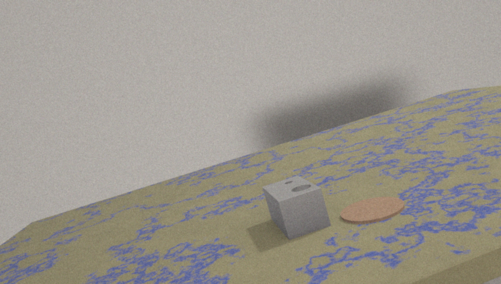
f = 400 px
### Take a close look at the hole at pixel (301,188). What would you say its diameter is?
2.9cm

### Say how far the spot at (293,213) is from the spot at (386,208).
12.5cm

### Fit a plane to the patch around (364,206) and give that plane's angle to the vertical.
90°

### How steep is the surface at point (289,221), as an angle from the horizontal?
90°

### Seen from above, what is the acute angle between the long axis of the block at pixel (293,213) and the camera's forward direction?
8°

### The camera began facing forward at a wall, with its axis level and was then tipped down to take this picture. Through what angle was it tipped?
6°

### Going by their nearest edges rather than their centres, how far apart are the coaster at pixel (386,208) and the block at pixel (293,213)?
1.9cm

